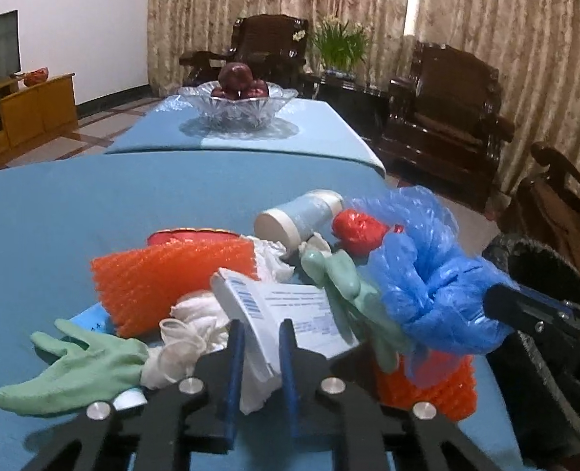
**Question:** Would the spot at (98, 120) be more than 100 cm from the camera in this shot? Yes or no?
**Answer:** yes

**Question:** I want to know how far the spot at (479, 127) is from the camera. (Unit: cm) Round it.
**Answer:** about 182 cm

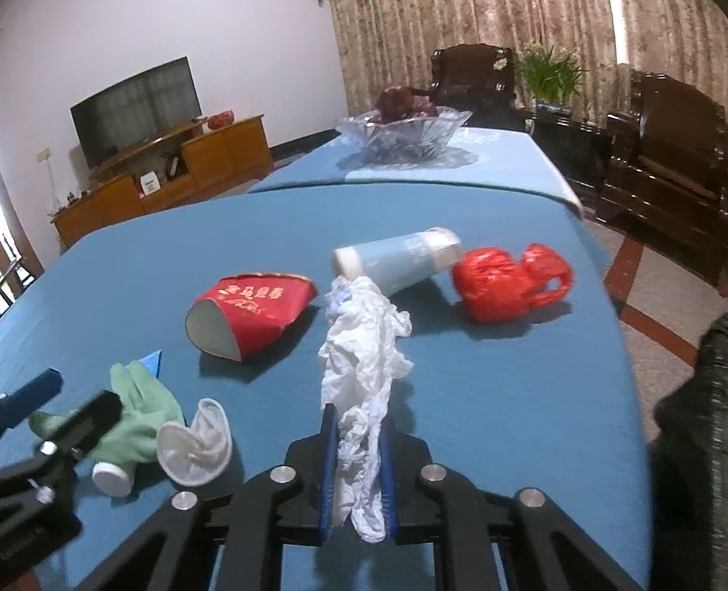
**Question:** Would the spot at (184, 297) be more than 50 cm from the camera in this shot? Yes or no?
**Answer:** no

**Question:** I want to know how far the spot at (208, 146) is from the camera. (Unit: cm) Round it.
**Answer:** about 241 cm

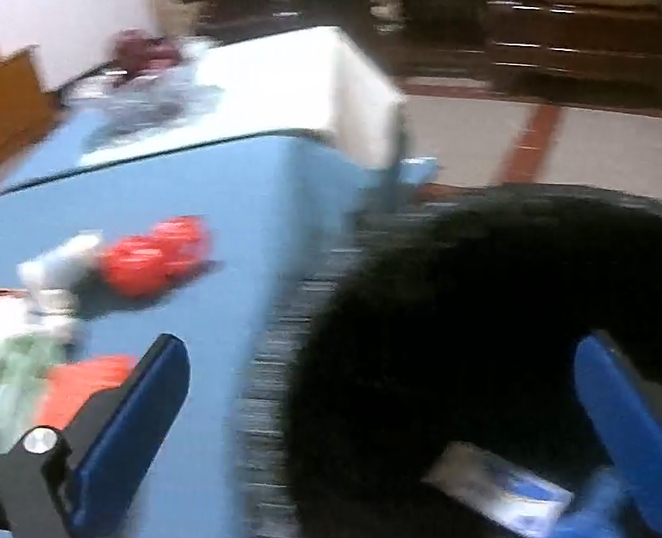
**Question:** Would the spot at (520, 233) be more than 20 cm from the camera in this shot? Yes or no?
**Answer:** yes

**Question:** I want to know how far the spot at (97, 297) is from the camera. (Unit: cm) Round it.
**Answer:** about 40 cm

